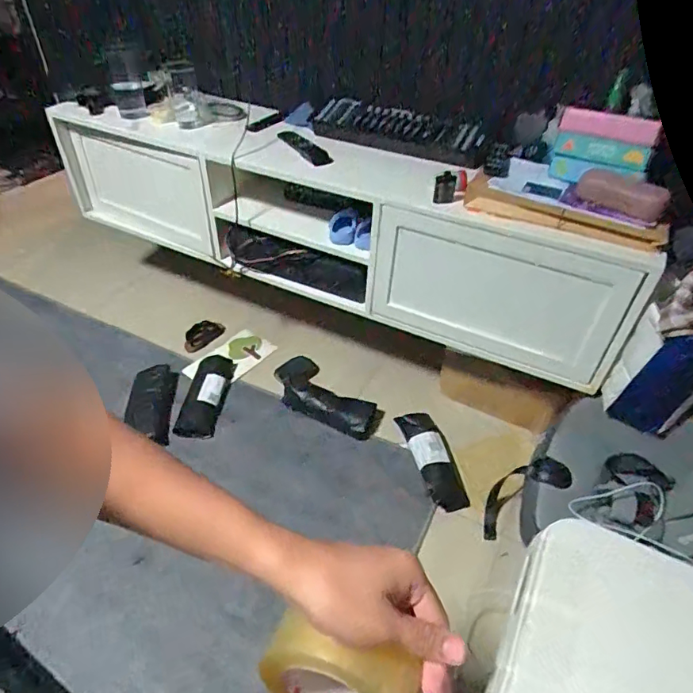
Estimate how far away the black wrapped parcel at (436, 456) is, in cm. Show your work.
Edge pixels: (411, 413), (458, 511)
Physical size ≈ 29.2 cm
Size in the image = sqrt((458 - 411)^2 + (511 - 413)^2) = 109 px
Focal length ≈ 490 px
Distance from the camera = focal length * physical size / size in the image = 490 * 29.2 / 109 = 131.3 cm
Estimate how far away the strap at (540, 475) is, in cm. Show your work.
Edge pixels: (483, 534), (570, 472)
Physical size ≈ 25.4 cm
Size in the image = sqrt((570 - 483)^2 + (534 - 472)^2) = 107 px
Distance from the camera = focal length * physical size / size in the image = 490 * 25.4 / 107 = 116.3 cm
